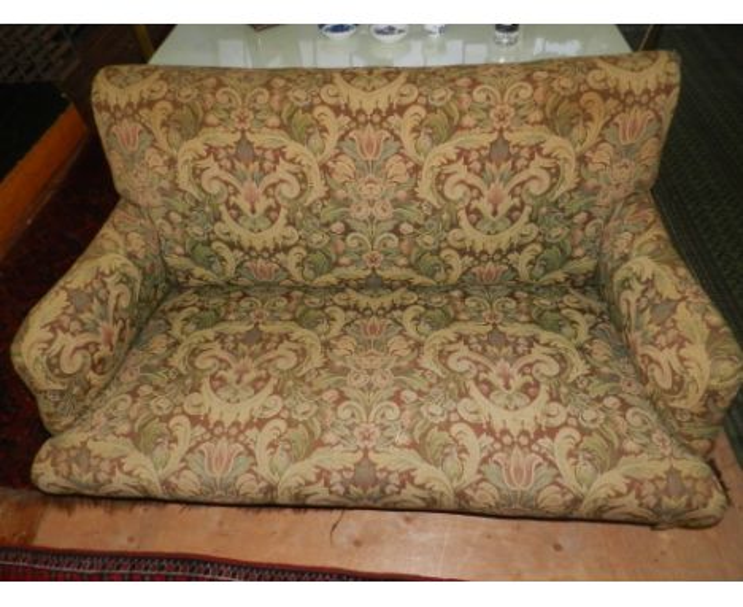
Relative to the camera, the rolled sofa arm seen at (x=91, y=318) sits at a depth of one hundred fifty-four centimetres.
The depth of the white table is two hundred twenty centimetres.
Point (x=129, y=245) appears at a camera distance of one hundred sixty-seven centimetres.
The sofa back cushion seen at (x=384, y=167) has a depth from the camera of one hundred sixty-one centimetres.
The sofa seat cushion seen at (x=386, y=409) is at a depth of one hundred fifty-three centimetres.
